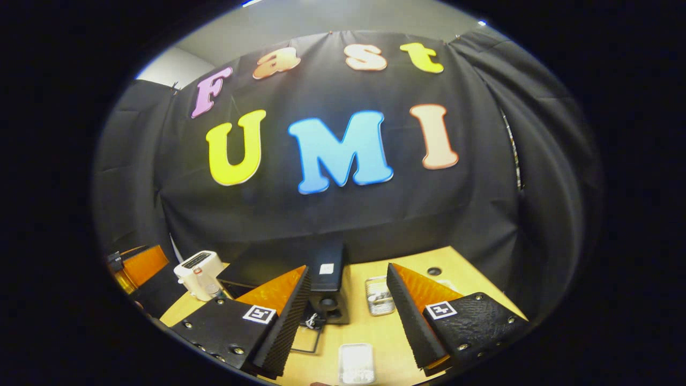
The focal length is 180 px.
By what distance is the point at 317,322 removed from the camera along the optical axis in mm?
298

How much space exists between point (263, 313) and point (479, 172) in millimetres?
802

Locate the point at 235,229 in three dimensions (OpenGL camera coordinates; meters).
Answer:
(-0.471, -0.162, -0.622)

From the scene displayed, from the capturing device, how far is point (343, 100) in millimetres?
537

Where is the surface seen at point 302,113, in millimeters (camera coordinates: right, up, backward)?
(-155, 345, -548)

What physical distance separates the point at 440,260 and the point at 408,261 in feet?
0.413

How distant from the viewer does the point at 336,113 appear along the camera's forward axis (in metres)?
0.547

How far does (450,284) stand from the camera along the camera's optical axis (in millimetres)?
382

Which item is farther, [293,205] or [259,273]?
[293,205]

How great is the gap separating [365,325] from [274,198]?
56.3 cm

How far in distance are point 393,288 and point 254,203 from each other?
630 mm

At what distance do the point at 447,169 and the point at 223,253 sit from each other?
106.7 centimetres

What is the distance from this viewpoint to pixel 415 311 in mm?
65

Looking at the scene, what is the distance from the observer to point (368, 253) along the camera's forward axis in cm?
63.2

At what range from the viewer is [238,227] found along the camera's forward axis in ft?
2.038

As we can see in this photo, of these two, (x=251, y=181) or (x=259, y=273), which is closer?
(x=259, y=273)

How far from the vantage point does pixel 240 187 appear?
0.596 m

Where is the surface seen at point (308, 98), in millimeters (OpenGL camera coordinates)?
(-135, 421, -537)

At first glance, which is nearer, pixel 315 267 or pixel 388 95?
pixel 315 267

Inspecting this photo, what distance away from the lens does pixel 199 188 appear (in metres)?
0.578

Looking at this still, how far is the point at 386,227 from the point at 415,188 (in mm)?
194
